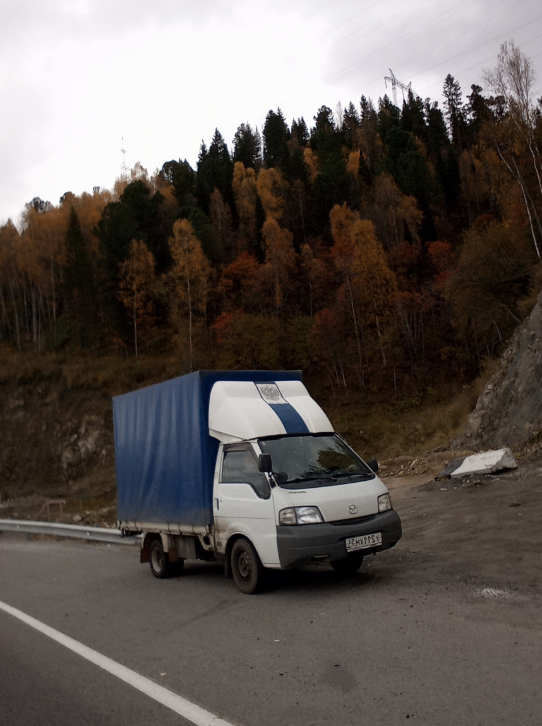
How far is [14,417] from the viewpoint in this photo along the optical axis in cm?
5437

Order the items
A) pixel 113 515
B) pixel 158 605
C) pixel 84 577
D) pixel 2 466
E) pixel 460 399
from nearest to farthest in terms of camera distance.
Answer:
1. pixel 158 605
2. pixel 84 577
3. pixel 113 515
4. pixel 460 399
5. pixel 2 466

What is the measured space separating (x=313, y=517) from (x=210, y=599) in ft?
6.34

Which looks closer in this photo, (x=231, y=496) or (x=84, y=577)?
(x=231, y=496)

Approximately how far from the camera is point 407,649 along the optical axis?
19.3ft

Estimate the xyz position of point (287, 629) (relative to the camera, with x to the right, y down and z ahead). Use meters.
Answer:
(0.17, 2.71, 6.97)

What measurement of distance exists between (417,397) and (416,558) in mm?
36972

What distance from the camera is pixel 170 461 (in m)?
10.7

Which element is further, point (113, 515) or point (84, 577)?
point (113, 515)

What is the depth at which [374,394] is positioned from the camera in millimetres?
48960

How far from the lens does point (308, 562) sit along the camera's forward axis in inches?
323

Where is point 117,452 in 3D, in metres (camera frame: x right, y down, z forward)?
(-2.90, 1.70, 12.88)

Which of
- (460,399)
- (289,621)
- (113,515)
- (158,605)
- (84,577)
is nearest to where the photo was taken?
(289,621)

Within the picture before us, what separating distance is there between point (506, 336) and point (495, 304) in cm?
254

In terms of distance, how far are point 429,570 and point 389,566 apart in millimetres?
775

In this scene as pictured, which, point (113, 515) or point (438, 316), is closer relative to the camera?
point (113, 515)

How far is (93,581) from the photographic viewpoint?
37.6 feet

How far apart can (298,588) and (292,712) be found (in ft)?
14.2

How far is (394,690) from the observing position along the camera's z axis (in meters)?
4.93

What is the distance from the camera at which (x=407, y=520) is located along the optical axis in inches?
543

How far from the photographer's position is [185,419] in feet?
33.6

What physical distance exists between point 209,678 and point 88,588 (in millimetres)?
5774

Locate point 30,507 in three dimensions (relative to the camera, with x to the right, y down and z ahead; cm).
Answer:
(-1337, 802, 3768)
